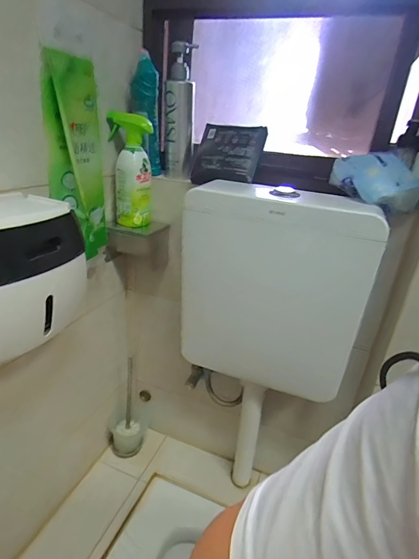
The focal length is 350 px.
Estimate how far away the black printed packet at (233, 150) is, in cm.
74.5
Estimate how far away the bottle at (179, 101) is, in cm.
75.6
